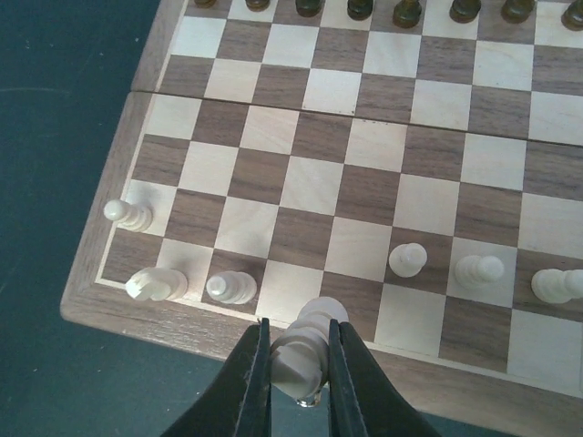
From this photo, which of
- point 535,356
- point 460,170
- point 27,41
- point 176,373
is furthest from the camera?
point 27,41

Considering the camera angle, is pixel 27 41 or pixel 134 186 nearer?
pixel 134 186

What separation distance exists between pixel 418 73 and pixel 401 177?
64mm

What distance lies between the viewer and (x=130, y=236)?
204 mm

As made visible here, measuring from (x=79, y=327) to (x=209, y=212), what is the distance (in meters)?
0.11

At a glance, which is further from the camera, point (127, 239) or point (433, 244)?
point (127, 239)

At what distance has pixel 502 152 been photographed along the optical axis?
0.19 meters

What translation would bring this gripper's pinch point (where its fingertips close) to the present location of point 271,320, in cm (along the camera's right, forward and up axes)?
(-1.1, 8.8, -1.8)

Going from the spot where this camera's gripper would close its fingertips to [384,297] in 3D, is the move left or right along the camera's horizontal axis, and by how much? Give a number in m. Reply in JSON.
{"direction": "right", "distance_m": 0.046}

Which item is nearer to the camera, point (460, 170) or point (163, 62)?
point (460, 170)

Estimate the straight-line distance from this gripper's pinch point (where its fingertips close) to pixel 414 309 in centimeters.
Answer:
10.0

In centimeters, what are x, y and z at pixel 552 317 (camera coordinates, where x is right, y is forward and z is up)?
(12.4, 16.6, -4.6)

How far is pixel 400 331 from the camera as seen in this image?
17.4 centimetres

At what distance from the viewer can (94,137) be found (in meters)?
0.25

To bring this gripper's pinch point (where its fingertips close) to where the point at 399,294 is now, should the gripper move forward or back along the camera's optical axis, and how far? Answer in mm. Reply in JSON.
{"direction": "forward", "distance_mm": 82}

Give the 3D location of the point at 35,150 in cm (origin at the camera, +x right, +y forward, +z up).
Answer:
(-18.3, 25.6, 5.0)

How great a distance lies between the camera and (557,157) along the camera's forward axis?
0.18 m

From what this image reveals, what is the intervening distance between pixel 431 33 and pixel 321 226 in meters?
0.13

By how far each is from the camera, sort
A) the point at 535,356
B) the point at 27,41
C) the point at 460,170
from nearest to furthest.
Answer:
the point at 535,356 < the point at 460,170 < the point at 27,41

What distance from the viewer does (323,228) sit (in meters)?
0.19

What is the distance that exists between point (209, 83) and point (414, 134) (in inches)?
4.98

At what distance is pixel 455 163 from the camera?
0.19 m

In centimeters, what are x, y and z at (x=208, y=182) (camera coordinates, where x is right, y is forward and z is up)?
(-4.6, 20.5, 2.1)

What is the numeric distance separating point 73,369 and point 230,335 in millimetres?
111

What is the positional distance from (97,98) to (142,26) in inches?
2.57

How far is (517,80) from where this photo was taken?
0.635 ft

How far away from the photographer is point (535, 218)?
17.6 cm
